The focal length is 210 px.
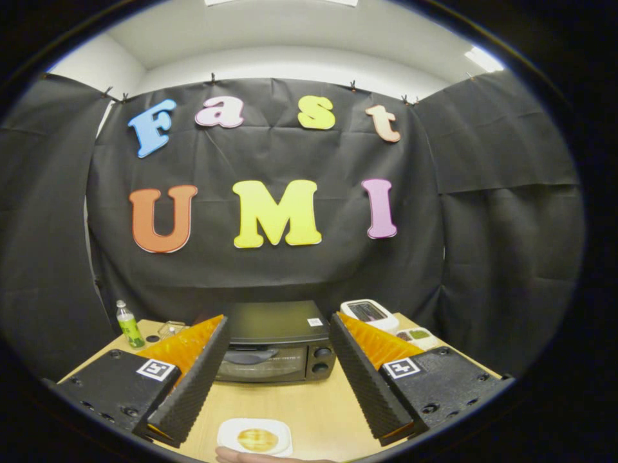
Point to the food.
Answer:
(257, 439)

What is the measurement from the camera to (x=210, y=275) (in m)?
0.711

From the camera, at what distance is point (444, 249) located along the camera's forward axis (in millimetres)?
984

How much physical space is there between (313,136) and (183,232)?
30.03 inches

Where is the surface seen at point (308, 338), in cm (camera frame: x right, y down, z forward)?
(0.5, 24.5, 37.3)

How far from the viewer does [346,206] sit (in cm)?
89.1

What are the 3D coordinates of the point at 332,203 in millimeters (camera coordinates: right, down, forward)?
(102, -136, 887)

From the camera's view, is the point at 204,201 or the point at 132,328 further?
the point at 204,201

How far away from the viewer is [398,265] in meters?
0.921

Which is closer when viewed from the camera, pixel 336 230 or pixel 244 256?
pixel 244 256

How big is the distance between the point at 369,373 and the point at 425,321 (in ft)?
3.901

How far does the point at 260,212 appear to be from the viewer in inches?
31.84

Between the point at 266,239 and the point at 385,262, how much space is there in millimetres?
534

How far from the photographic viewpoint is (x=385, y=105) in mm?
1064

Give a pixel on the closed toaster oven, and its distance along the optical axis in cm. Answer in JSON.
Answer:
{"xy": [275, 344], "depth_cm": 35.1}

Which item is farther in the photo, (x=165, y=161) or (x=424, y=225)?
(x=424, y=225)

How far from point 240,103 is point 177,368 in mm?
1169

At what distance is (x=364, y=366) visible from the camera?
7.6 cm

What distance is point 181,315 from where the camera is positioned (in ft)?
2.178
